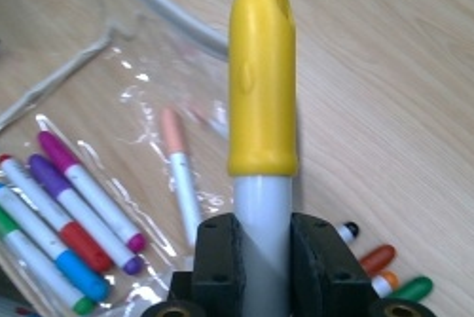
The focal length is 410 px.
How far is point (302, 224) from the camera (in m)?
0.099
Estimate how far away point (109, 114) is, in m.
0.362
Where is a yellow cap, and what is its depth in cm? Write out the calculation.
Position in the image: (262, 84)
Endpoints: (230, 83), (294, 83)
Size in pixels = 294 - 230 = 64 px
True size ≈ 1.6 cm
Distance = focal length × true size / size in pixels = 410 × 1.6 / 64 = 10.2 cm
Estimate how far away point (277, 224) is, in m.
0.099
